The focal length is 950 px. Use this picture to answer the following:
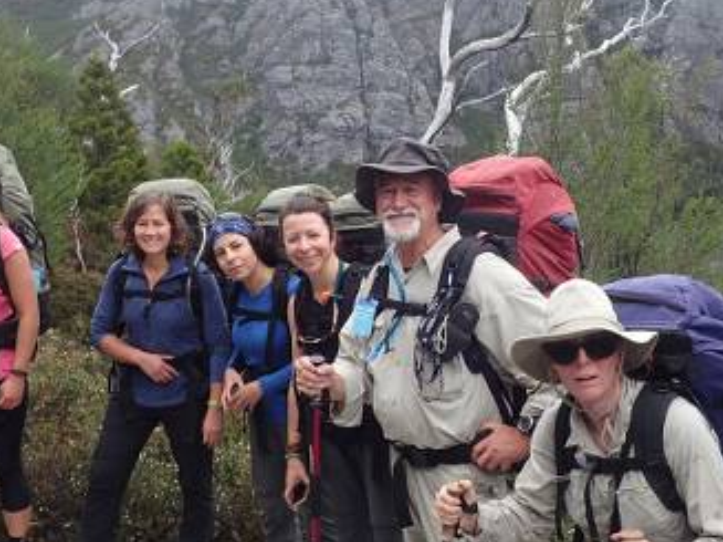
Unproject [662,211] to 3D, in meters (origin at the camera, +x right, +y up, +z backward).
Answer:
(3.17, 0.63, -9.90)

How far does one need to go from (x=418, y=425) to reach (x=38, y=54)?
90.7ft

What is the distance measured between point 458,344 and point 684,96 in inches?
340

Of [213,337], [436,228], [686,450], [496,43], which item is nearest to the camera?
[686,450]

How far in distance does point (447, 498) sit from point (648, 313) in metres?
0.74

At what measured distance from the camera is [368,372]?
324 cm

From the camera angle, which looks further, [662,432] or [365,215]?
[365,215]

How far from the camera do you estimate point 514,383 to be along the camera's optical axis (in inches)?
116

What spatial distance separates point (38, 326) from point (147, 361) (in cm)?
49

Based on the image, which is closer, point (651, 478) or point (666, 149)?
point (651, 478)

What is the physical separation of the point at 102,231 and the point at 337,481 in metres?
16.9

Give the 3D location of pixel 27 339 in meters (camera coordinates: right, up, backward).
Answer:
(-1.38, -0.28, -4.07)

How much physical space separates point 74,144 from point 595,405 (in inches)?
715

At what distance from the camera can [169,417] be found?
429 cm

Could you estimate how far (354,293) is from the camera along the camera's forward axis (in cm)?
360

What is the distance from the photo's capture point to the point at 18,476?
4384mm

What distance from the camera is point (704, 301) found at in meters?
2.59

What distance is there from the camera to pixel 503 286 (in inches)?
115

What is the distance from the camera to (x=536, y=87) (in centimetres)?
1041

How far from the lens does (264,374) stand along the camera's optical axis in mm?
4249

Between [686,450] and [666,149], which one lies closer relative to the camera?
[686,450]

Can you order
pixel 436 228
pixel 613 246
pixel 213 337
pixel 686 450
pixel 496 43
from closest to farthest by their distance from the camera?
pixel 686 450
pixel 436 228
pixel 213 337
pixel 613 246
pixel 496 43

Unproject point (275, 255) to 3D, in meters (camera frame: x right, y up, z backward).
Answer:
(-0.39, 0.07, -4.43)
